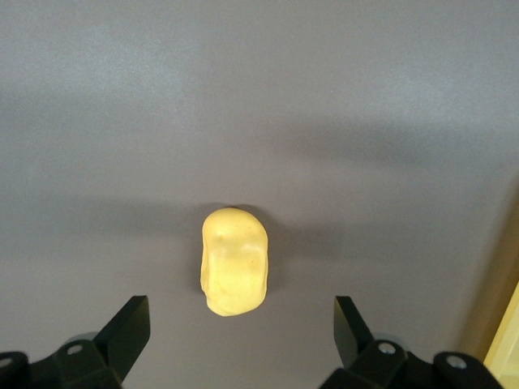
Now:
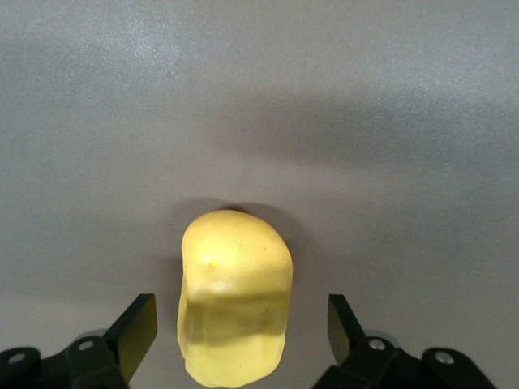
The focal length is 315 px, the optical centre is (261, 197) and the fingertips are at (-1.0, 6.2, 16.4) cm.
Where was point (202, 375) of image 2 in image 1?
[217, 306]
